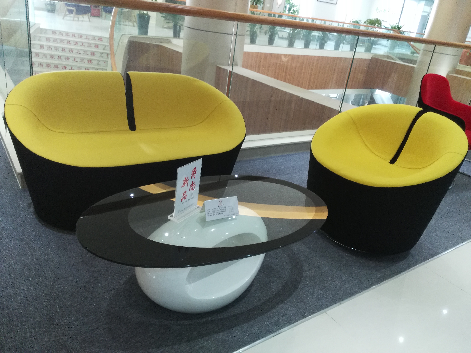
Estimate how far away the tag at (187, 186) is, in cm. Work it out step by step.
Opposite edges: (192, 161), (181, 219)
Actual size ≈ 22.7 cm
Size in the image = sqrt((192 - 181)^2 + (219 - 161)^2) = 59 px
Focal length ≈ 380 px
Distance from the camera = focal length * actual size / size in the image = 380 * 22.7 / 59 = 146.2 cm
